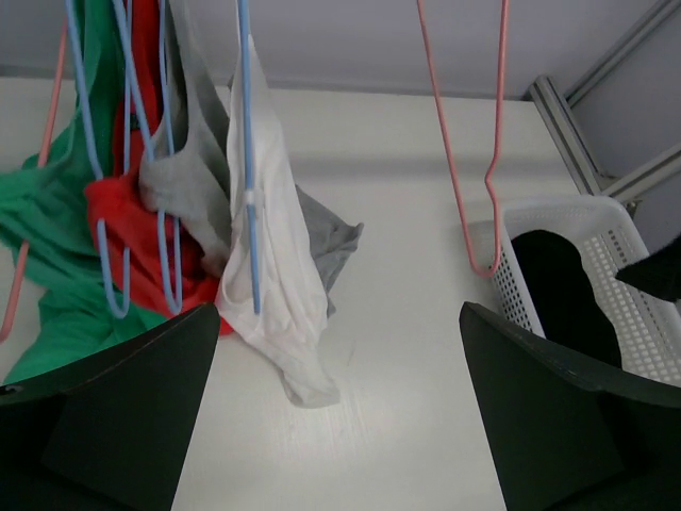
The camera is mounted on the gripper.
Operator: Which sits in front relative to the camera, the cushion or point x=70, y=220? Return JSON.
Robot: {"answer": null}
